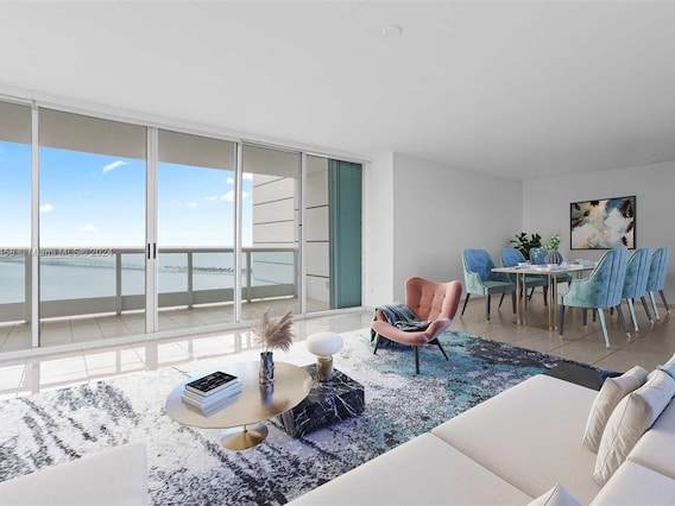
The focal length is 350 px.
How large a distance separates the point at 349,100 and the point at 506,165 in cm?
424

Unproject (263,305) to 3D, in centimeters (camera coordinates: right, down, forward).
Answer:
(-120, 86, 567)

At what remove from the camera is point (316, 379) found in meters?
2.35

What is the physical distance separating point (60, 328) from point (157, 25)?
11.6 feet

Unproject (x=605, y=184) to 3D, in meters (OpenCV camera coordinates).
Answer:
(5.29, -1.35, 6.84)

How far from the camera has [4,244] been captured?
3.65 meters

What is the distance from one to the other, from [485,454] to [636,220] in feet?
24.0

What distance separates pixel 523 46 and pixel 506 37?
22 cm

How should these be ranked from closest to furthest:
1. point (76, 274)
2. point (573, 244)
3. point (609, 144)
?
point (76, 274)
point (609, 144)
point (573, 244)

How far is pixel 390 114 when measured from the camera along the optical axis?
4068mm

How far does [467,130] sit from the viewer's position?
4584mm

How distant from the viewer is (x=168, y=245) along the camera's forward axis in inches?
177

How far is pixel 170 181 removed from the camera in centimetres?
454

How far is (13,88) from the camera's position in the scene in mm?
3381

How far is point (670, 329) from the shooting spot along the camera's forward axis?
4451 mm

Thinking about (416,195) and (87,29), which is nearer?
(87,29)

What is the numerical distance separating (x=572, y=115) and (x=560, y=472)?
4235 mm

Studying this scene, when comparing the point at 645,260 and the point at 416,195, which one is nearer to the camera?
the point at 645,260

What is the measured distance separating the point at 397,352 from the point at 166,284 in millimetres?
3300

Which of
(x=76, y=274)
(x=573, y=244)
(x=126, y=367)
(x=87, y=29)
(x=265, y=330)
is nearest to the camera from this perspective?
(x=265, y=330)

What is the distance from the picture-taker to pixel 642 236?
21.0ft

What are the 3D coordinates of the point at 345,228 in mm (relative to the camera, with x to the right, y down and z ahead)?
(133, -412, 5913)

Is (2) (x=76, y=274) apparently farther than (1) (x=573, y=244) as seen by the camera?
No
